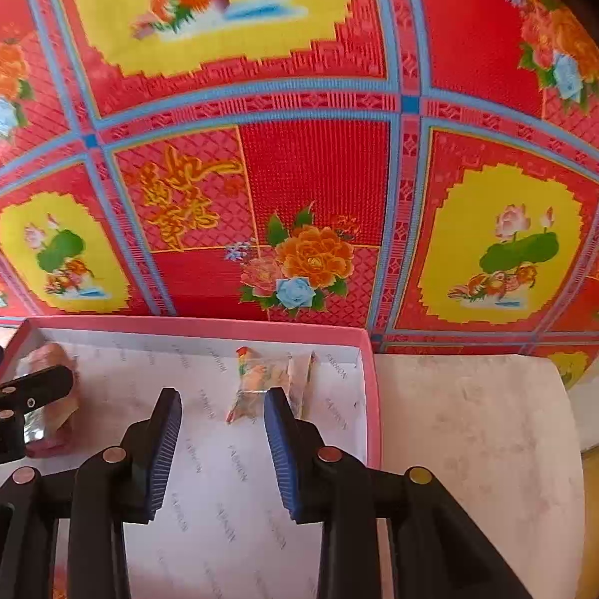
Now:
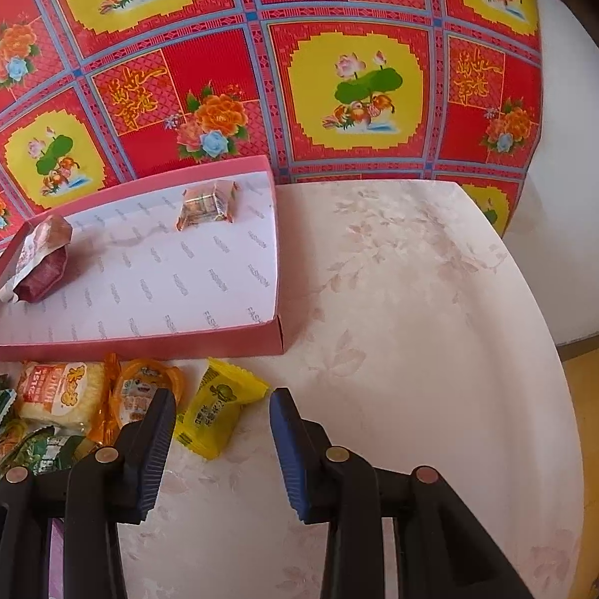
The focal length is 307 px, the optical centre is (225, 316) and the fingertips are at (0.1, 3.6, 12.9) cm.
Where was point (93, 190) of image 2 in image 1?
[112, 308]
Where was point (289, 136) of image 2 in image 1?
[400, 302]
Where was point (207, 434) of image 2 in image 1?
out of view
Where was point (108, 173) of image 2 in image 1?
[133, 294]
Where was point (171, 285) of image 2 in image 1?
[214, 520]
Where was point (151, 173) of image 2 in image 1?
[195, 311]
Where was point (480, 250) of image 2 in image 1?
[559, 482]
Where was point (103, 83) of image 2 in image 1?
[130, 166]
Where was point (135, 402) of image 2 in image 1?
out of view
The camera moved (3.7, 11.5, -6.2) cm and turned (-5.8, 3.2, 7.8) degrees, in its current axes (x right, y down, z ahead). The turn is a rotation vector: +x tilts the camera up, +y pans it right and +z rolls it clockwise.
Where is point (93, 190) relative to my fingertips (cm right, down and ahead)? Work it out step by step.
Match in image 1: (112, 308)
Lens distortion: too large to triangulate
Estimated depth ≈ 28.1 cm
Right of the camera ≈ -13.8 cm
Down from the camera ≈ -13.2 cm
Offset = (right, down, depth) − fingertips = (-13.8, -13.2, 28.1) − (0.1, 3.6, 12.9) = (-13.9, -16.8, 15.2) cm
Would closing now pinch that exact spot? no
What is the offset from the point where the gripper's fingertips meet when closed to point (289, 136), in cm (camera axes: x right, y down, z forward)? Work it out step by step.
Match in image 1: (400, 302)
Lens distortion: too large to triangulate
Estimated depth ≈ 22.6 cm
Right of the camera ≈ 5.5 cm
Down from the camera ≈ -15.4 cm
Offset = (right, down, depth) − fingertips = (5.5, -15.4, 22.6) − (0.1, 3.6, 12.9) = (5.4, -19.0, 9.7) cm
Would closing now pinch that exact spot? no
